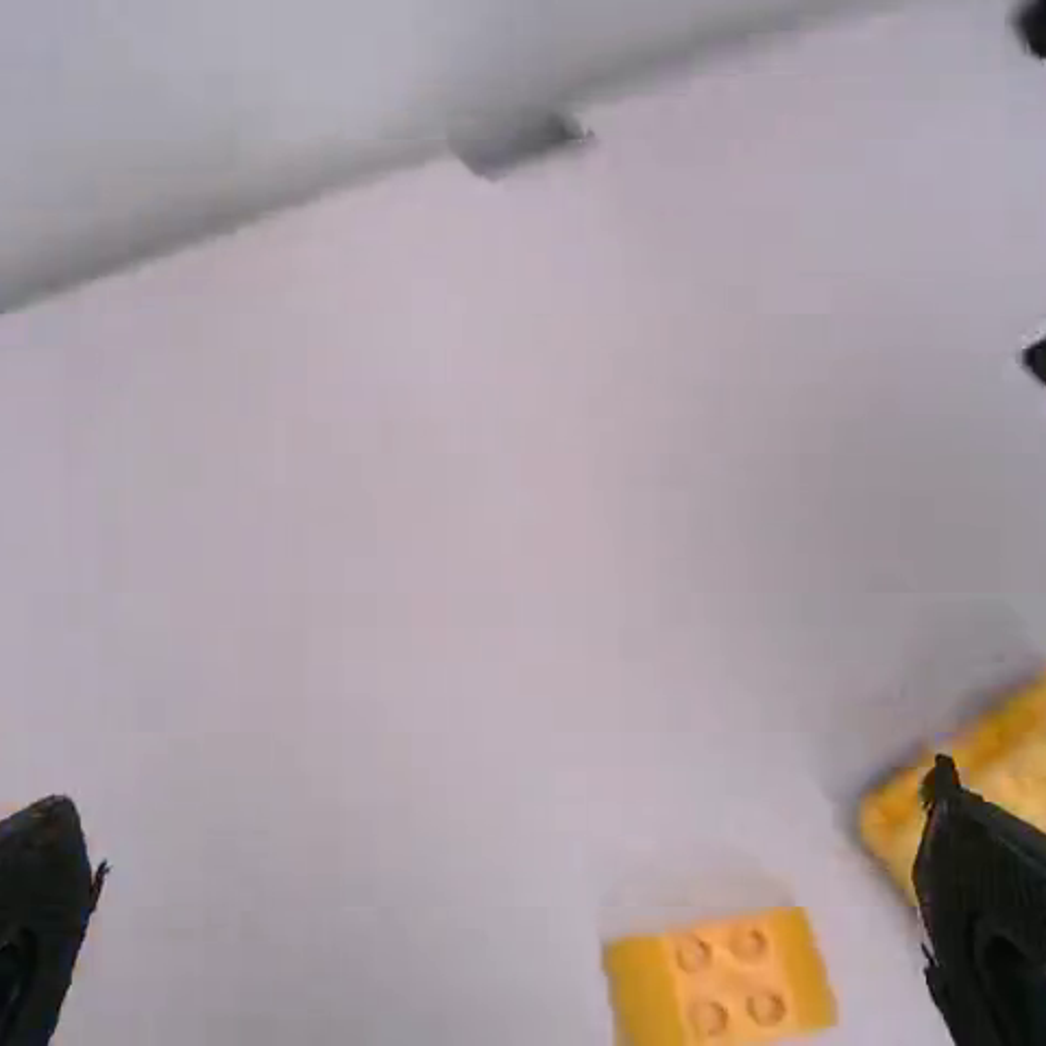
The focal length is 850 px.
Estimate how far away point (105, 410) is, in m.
0.368
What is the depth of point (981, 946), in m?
0.083
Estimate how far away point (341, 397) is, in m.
0.368
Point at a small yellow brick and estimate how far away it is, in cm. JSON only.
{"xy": [720, 981], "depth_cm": 23.7}
